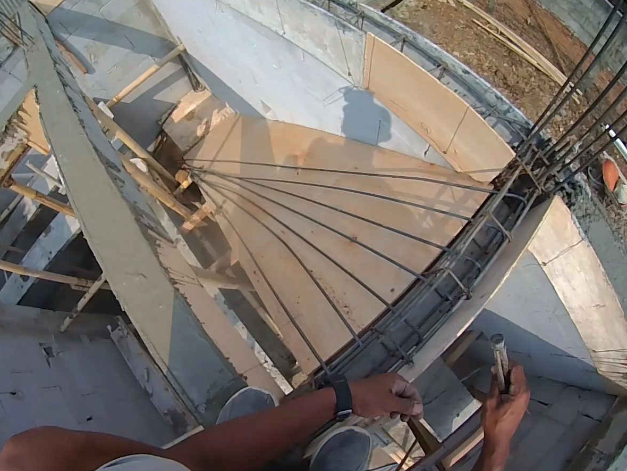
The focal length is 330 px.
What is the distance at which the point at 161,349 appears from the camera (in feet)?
2.00

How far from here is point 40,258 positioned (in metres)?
2.05

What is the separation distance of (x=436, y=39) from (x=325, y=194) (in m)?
4.96

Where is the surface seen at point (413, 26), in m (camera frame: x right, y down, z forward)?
(1.937, -3.546, 4.683)

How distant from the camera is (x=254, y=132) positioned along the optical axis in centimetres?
226.1

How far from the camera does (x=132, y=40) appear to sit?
2.28 meters

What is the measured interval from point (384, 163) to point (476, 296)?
2.175ft

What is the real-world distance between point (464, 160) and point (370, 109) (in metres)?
0.41

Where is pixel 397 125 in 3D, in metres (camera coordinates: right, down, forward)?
(0.293, -0.358, 1.031)

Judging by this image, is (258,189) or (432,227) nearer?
(432,227)

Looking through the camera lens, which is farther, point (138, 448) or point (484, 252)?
point (484, 252)

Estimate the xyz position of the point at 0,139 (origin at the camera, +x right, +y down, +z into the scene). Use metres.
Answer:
(-1.325, -0.420, 0.874)

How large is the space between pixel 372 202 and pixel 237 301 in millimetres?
1321

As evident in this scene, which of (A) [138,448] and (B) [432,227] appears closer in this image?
(A) [138,448]

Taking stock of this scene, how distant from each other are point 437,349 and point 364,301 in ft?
0.89

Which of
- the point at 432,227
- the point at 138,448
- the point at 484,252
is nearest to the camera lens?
the point at 138,448

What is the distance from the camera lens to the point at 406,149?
1118 millimetres

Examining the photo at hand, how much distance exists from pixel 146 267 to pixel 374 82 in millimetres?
839

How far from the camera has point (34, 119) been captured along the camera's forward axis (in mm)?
976

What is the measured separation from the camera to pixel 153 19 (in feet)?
7.26

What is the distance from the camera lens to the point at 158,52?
255.1 centimetres

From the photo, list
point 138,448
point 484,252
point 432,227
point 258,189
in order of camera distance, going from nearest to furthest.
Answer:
point 138,448
point 484,252
point 432,227
point 258,189

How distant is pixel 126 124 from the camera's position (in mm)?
3006
